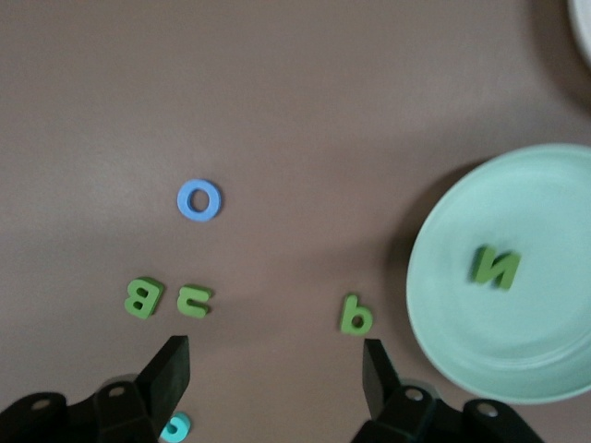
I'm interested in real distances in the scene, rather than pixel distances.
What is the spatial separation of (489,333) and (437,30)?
24.2 cm

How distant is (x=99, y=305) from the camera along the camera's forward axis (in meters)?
0.30

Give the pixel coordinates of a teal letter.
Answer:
[173, 425]

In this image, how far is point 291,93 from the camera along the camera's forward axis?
0.27 meters

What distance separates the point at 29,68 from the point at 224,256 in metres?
0.21

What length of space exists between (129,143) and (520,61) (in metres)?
0.30

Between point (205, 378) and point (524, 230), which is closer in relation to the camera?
point (524, 230)

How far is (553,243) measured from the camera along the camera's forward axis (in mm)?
281

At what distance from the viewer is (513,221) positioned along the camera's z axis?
27.9cm

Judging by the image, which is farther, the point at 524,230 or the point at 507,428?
the point at 524,230

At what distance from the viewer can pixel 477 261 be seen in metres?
0.28

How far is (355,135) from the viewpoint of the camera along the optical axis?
275 mm

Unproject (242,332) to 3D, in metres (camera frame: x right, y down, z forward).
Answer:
(-0.047, 0.091, 0.302)

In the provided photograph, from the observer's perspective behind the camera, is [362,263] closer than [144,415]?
No

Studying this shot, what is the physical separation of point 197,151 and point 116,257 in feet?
0.36

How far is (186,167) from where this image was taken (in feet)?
0.92

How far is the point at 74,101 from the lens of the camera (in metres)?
0.27

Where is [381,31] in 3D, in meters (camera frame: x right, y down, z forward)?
(0.062, -0.144, 0.264)
